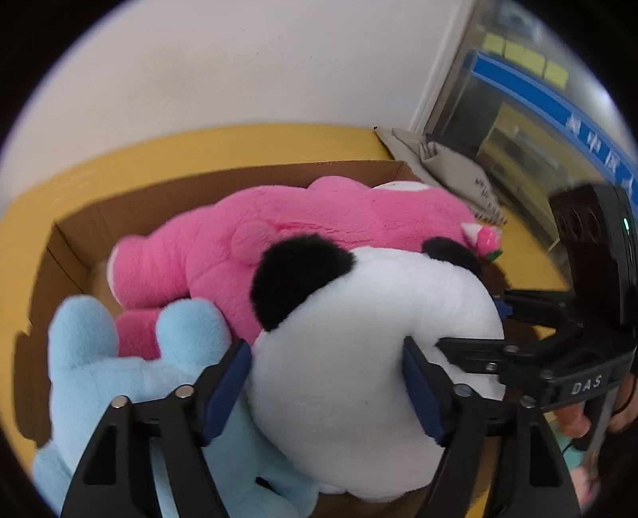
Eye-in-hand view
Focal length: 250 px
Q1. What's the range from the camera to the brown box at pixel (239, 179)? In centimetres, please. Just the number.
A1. 22.4

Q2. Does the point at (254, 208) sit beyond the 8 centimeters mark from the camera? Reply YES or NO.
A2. YES

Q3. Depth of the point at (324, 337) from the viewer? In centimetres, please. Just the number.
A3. 10.1

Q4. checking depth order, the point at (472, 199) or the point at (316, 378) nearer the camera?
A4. point at (316, 378)

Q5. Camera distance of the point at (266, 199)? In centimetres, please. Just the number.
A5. 15.7

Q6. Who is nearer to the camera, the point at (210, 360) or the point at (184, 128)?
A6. point at (210, 360)

